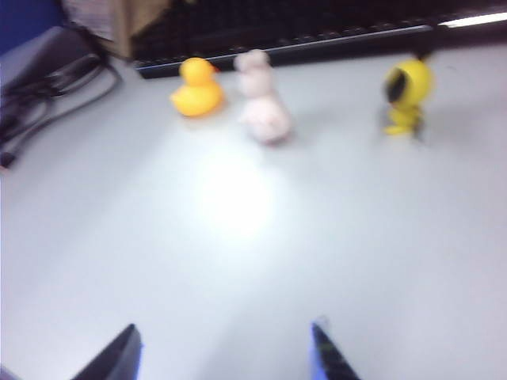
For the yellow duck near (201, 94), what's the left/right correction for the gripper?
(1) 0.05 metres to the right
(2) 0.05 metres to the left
2
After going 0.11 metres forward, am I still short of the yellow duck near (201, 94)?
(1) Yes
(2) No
1
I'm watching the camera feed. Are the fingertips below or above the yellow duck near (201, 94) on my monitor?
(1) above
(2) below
2
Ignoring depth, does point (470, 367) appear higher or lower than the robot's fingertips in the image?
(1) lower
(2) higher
1
